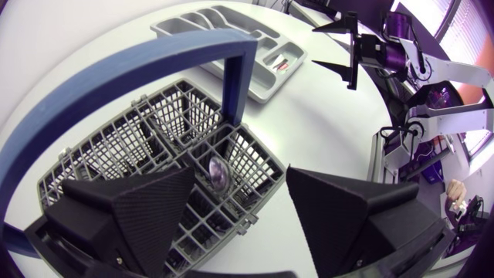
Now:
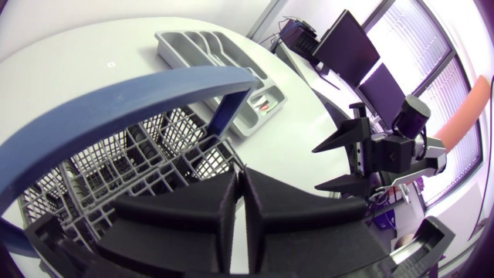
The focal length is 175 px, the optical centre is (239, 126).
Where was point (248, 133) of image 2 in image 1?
[266, 95]
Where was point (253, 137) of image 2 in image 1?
[274, 99]
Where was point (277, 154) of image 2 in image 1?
[305, 113]
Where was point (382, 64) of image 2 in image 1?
[399, 3]
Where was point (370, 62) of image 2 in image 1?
[387, 3]
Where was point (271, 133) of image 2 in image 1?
[295, 92]
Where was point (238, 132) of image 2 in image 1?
[255, 97]
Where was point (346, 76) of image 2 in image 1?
[368, 22]
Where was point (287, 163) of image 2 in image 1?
[318, 121]
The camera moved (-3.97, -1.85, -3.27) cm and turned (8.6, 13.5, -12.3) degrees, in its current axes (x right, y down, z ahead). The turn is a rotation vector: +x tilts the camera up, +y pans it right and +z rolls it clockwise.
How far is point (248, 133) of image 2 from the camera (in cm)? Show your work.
Match in image 1: (266, 95)
Lens distortion: small
Without the rotation = (266, 95) rotated by (-8.6, -13.5, 12.3) degrees = (228, 124)
Disparity in x = 228 - 248 = -20 px
Pixels from centre = 228 - 239 = -11 px
Depth = (focal length · move right - pixels from centre · move ahead) / disparity = (175 · (-3.97) - (-11) · (-3.27)) / (-20) = (-694.75 - 35.97) / (-20) = -730.72 / (-20) = 36.5 cm
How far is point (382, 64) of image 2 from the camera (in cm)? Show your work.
Match in image 1: (399, 3)
Lens distortion: too large to triangulate
Depth ≈ 114.3 cm
